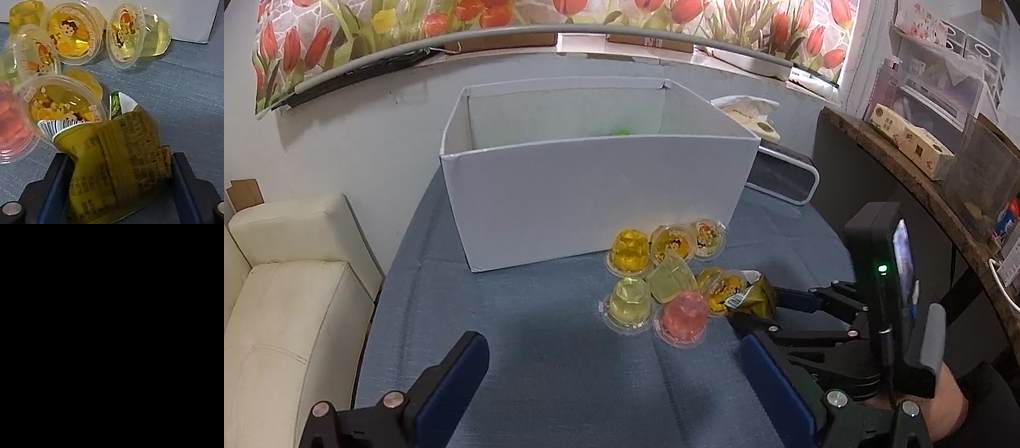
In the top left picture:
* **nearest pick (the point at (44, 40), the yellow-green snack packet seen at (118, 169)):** The yellow-green snack packet seen at (118, 169)
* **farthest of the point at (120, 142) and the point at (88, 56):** The point at (88, 56)
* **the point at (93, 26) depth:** 15.5 cm
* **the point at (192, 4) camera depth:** 15.5 cm
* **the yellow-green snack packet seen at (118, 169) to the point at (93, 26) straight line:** 9.4 cm
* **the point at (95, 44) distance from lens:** 16.1 cm
